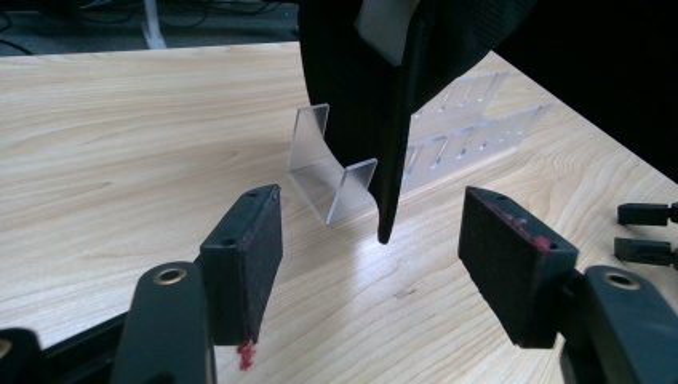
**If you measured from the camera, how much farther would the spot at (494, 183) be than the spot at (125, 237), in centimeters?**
Subtracting the depth of the spot at (125, 237) from that of the spot at (494, 183) gives 13.7 centimeters.

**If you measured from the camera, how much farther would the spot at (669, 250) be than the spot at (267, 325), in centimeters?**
Subtracting the depth of the spot at (267, 325) from that of the spot at (669, 250) gives 8.8 centimeters.

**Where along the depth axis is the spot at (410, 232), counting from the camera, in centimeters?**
Measured from the camera, the spot at (410, 232) is 29.4 centimeters away.

